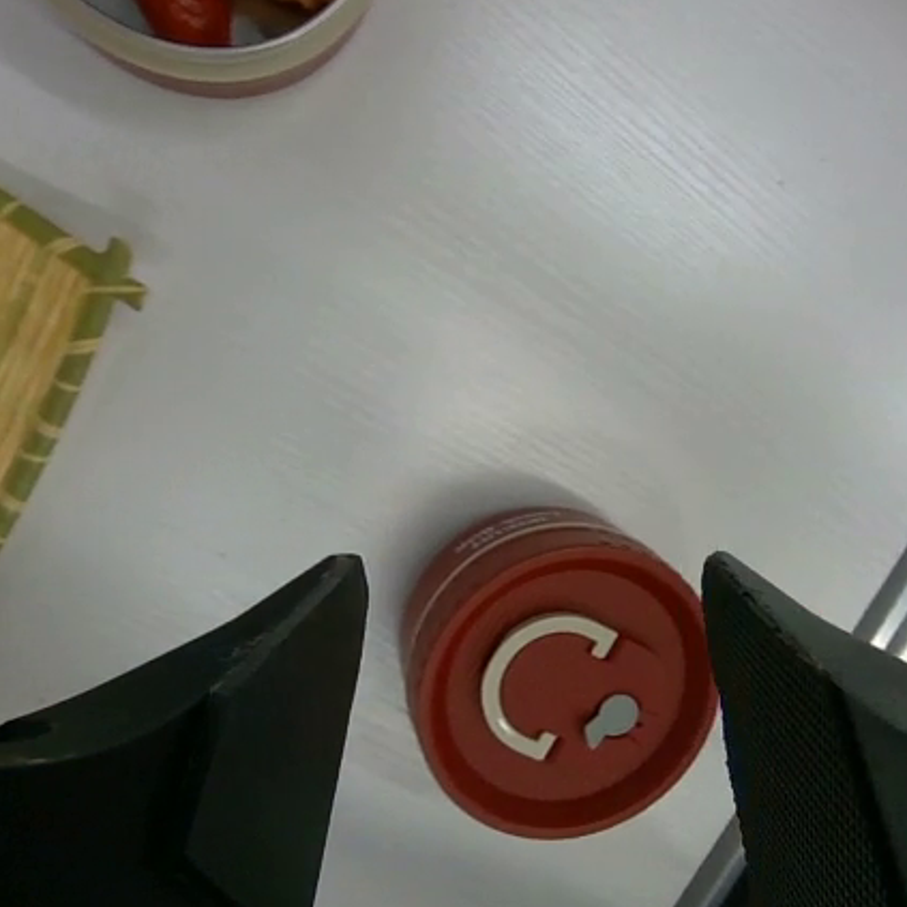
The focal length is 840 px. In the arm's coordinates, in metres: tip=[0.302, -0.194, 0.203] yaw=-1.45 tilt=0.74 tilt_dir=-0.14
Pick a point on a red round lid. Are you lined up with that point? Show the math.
Red round lid: at (564, 691)
Spot straight below the gripper: (421, 442)
Error right in the picture ~ 0.044 m
Error up in the picture ~ -0.084 m
Picture right, in the arm's axes = (cos(yaw), sin(yaw)) = (cos(-1.45), sin(-1.45)) = (0.121, -0.993)
Picture up, in the arm's axes = (-sin(yaw), cos(yaw)) = (0.993, 0.121)
Move = error right * picture right + error up * picture up = 0.044 * (0.121, -0.993) + (-0.084) * (0.993, 0.121) = (-0.078, -0.054) m
New position = tip + move = (0.302, -0.194) + (-0.078, -0.054) = (0.224, -0.248) m
Length of the move = sqrt((-0.078)**2 + (-0.054)**2) = 0.095 m
Lined up (within 0.02 m)? 0.095 >= 0.02, so no
